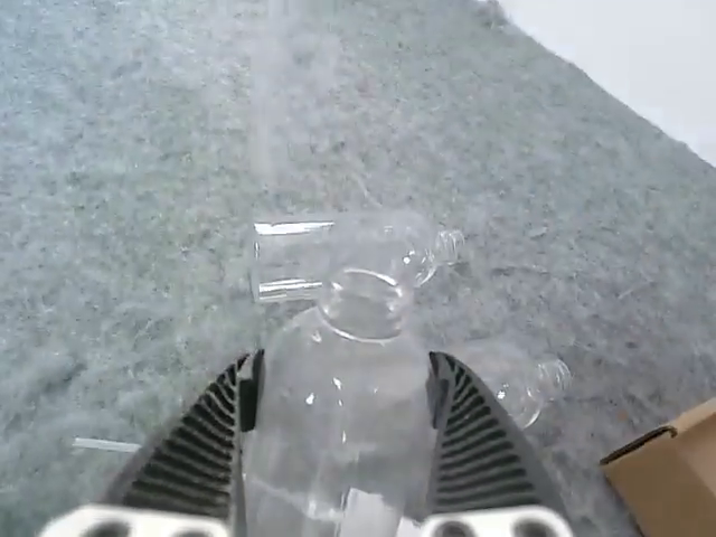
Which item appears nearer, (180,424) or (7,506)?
(180,424)

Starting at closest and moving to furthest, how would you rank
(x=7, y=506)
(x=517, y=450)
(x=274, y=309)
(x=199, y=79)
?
1. (x=517, y=450)
2. (x=7, y=506)
3. (x=274, y=309)
4. (x=199, y=79)

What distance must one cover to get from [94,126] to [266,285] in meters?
0.152

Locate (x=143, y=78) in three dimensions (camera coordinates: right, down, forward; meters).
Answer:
(-0.145, -0.124, 0.329)

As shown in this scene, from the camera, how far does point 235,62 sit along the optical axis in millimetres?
351

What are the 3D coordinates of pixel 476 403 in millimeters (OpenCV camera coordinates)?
(23, 29, 108)

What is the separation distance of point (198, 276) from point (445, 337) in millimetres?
128

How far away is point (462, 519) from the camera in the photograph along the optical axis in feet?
0.248

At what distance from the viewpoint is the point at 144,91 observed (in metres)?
0.323

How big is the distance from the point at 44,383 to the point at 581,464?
24.0 cm

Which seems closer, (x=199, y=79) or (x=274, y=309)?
(x=274, y=309)

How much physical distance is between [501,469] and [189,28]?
1.240 feet

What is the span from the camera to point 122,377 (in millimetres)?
225

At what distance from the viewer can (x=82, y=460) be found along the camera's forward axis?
0.662ft

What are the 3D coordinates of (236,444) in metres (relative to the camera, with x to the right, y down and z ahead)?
(-0.025, 0.033, 0.095)

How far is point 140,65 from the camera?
1.100 ft

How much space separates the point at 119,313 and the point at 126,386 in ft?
0.123

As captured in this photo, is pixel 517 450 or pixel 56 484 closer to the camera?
pixel 517 450

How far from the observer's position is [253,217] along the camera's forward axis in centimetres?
28.0

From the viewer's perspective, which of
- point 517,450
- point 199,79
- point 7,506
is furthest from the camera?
point 199,79

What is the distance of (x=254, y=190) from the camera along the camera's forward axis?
291 mm

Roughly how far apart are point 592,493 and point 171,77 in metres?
0.338

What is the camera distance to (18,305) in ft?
0.774
